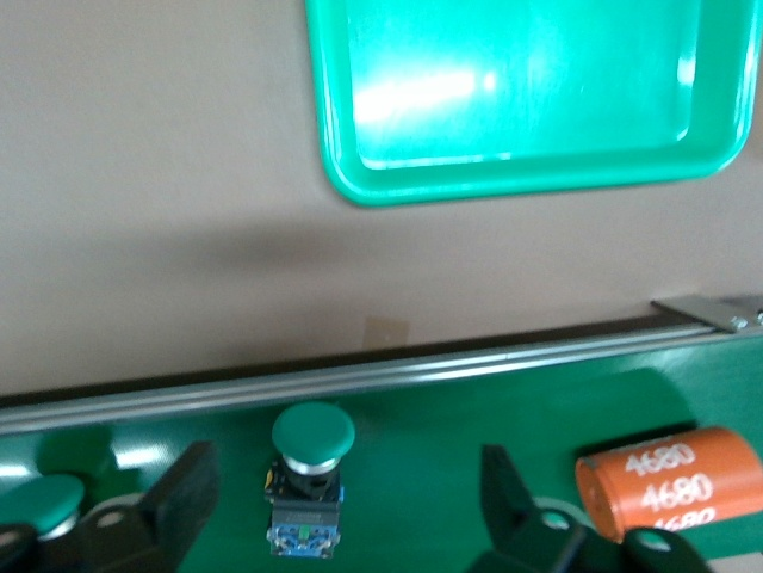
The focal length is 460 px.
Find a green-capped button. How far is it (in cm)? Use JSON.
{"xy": [314, 432], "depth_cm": 22.7}
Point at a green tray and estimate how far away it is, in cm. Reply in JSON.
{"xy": [448, 98], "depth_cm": 27.4}
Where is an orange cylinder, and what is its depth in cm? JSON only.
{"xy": [695, 478], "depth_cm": 24.5}
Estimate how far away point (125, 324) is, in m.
0.290
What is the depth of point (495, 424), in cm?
25.2
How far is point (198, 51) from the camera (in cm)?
25.5
